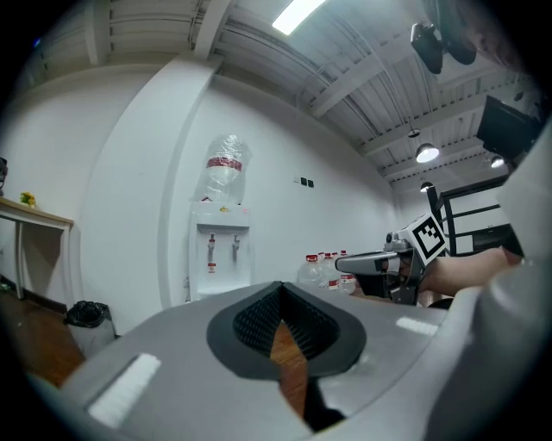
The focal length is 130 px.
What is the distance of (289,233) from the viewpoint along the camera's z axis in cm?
131.8

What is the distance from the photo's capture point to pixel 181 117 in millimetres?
666

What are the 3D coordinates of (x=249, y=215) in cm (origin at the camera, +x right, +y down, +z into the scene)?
(-14.6, -1.1, 64.0)

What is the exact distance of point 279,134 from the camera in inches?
58.95

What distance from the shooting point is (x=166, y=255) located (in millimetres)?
704

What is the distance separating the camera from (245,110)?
127.4cm

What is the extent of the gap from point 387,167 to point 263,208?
5.32 m

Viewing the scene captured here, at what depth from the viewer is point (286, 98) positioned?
66.17 inches

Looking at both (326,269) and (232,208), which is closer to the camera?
(232,208)

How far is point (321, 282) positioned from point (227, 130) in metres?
1.72

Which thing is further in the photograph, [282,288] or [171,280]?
[171,280]

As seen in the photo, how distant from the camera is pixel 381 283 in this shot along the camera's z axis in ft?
0.64

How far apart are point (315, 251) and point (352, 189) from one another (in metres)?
1.59

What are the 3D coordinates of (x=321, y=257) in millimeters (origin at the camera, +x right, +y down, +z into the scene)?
(438, 404, 1271)

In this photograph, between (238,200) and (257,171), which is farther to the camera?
(257,171)

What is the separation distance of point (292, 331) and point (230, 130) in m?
1.53

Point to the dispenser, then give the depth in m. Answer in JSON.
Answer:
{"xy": [220, 258], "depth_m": 0.556}

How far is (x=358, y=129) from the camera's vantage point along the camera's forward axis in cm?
245.0
